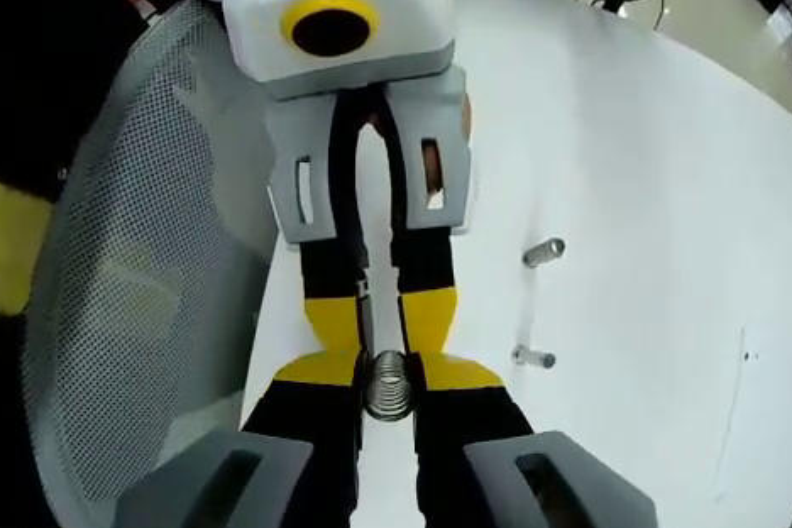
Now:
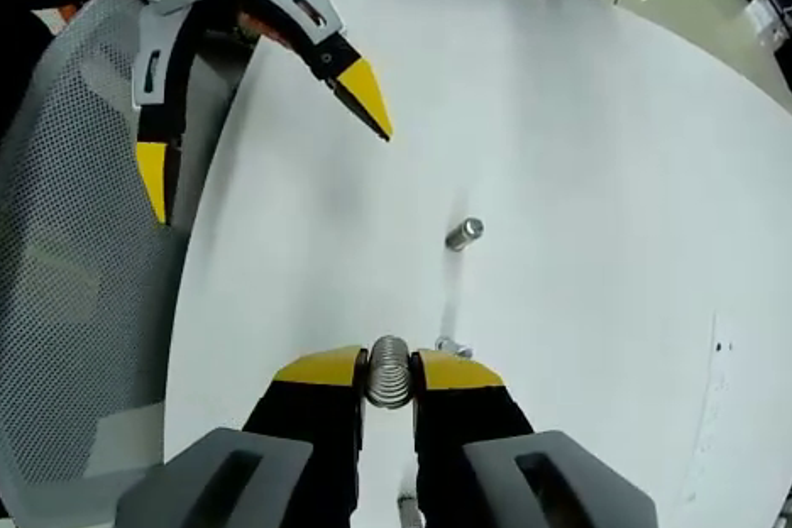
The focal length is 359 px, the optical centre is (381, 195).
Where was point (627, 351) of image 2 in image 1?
[673, 358]
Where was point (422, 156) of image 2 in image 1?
[501, 179]
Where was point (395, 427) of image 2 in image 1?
hidden
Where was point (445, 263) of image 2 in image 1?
[522, 279]
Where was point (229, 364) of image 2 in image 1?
hidden
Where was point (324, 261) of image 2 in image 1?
hidden
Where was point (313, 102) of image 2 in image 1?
hidden
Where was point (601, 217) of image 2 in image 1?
[654, 236]
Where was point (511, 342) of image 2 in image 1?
[579, 351]
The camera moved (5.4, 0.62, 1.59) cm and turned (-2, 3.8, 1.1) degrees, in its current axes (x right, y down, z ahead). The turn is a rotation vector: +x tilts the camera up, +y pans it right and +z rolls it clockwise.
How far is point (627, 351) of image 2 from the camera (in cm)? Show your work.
In image 1: (673, 358)
Lens distortion: too large to triangulate
Estimated depth ≈ 25.9 cm
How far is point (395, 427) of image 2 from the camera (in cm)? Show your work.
In image 1: hidden, so can't triangulate
Estimated depth ≈ 23.8 cm
